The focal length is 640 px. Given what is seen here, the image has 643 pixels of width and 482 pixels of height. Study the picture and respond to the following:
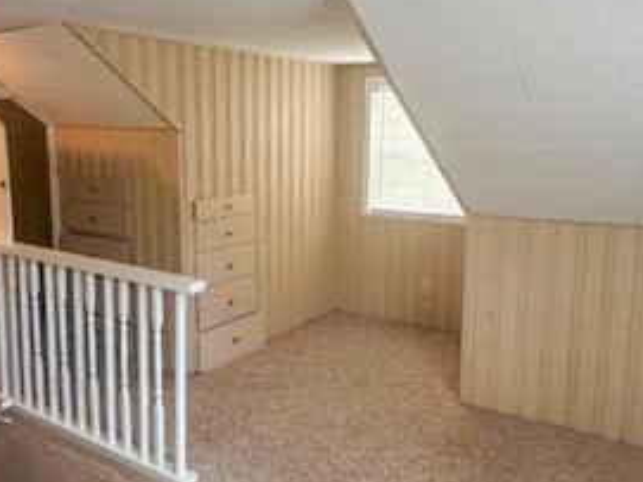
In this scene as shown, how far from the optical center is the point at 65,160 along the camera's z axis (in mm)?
4386

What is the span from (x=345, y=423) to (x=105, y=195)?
2156mm

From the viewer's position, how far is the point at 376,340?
461 cm

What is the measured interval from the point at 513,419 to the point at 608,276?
35.6 inches

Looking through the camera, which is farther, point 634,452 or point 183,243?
point 183,243

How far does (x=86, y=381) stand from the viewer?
312 cm

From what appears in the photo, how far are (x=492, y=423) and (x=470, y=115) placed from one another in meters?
1.66

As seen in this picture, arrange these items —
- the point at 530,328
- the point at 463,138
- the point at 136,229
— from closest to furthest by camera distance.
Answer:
the point at 463,138
the point at 530,328
the point at 136,229

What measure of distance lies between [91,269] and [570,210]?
228cm

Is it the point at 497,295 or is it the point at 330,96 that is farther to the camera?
the point at 330,96

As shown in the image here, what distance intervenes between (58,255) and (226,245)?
4.06 ft

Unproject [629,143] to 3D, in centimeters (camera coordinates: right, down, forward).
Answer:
(120, -39, 250)

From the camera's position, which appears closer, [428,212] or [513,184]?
[513,184]

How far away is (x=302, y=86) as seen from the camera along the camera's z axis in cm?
466

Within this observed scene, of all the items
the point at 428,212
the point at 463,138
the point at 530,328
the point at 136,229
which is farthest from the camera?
the point at 428,212

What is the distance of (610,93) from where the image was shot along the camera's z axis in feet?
7.42

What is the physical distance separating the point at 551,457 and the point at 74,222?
330 cm

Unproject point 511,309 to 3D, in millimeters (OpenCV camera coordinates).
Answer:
(1008, 360, 3440)

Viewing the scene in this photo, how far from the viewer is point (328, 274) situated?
525 cm

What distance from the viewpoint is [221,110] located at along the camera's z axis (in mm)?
3987

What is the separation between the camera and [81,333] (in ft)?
9.85

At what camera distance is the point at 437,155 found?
304 centimetres

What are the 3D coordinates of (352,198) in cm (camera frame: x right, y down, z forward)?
(24, -35, 512)
